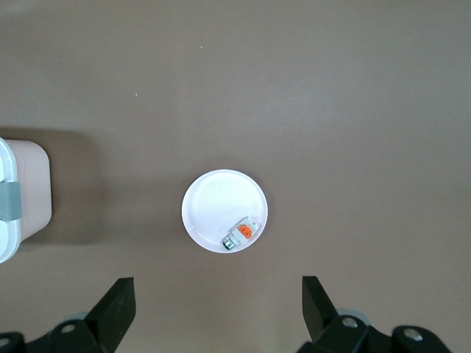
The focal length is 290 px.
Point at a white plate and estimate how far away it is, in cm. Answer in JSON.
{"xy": [223, 196], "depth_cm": 62.1}
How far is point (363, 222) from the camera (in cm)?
63.5
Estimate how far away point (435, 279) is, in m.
0.65
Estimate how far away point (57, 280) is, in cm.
65.2
